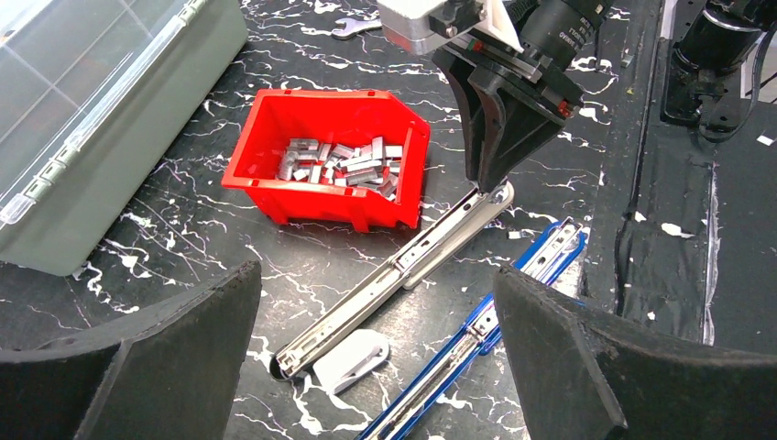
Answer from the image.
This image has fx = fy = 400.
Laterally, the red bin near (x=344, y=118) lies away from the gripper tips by 3.8 centimetres to the left.
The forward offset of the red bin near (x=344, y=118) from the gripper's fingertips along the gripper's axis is 27.5 centimetres.
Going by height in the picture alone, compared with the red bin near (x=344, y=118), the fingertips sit lower.
